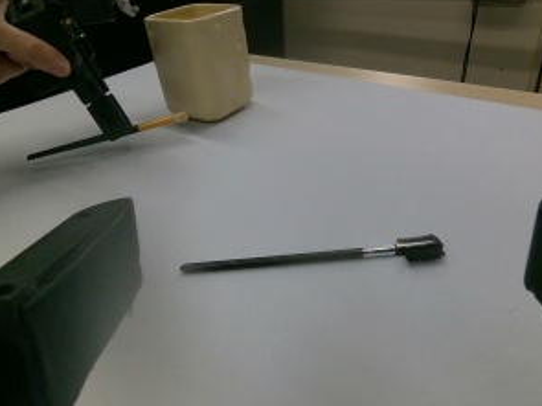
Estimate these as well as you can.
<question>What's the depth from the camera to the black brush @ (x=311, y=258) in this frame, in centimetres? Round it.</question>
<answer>Roughly 25 centimetres.</answer>
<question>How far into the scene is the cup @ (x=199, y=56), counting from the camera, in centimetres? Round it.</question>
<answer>40 centimetres.</answer>
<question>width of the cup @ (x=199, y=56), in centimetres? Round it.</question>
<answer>Best guess: 10 centimetres.</answer>
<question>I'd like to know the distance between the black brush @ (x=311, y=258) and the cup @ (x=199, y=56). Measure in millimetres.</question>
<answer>Around 252 millimetres, point to point.</answer>
